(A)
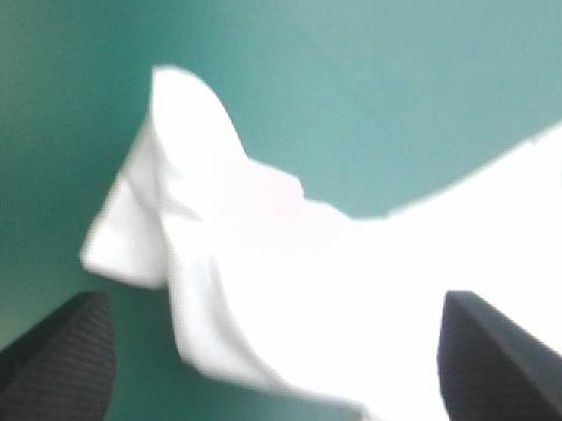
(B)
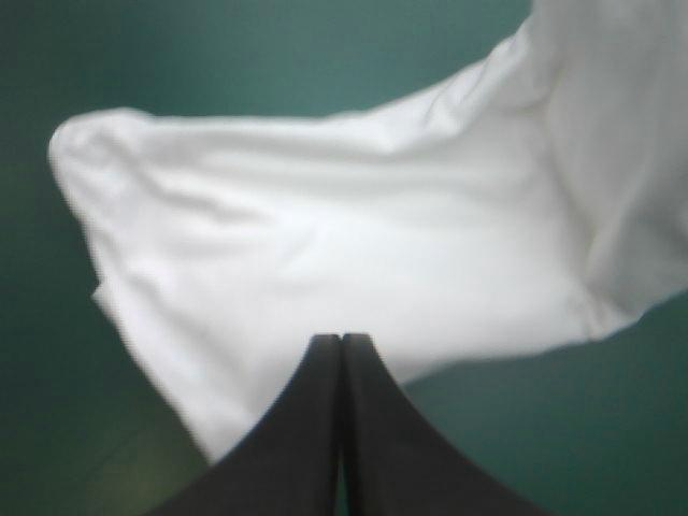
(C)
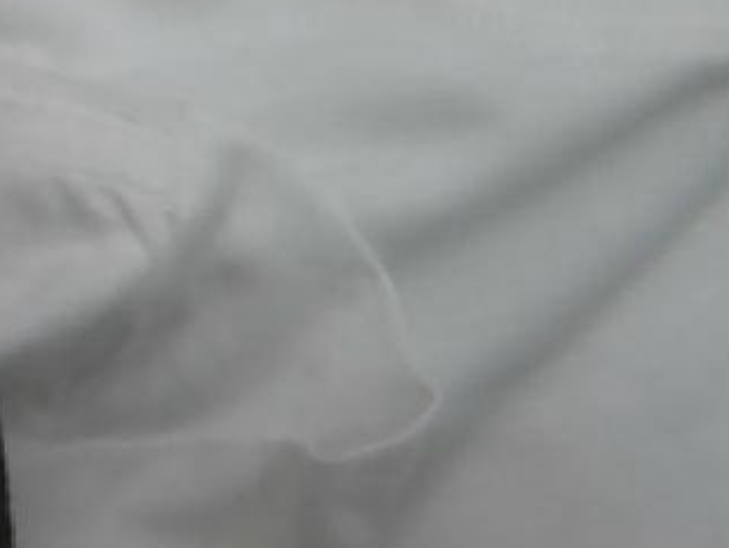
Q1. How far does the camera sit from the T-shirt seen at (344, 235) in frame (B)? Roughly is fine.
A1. 28 centimeters

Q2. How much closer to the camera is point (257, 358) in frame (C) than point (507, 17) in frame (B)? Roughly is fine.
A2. 14 centimeters

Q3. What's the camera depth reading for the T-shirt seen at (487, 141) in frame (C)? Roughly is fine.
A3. 17 centimeters

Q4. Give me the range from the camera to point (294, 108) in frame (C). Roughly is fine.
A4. 16 centimeters

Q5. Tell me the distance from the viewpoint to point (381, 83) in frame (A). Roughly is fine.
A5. 31 centimeters

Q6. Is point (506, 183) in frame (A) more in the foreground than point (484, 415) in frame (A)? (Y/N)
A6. N

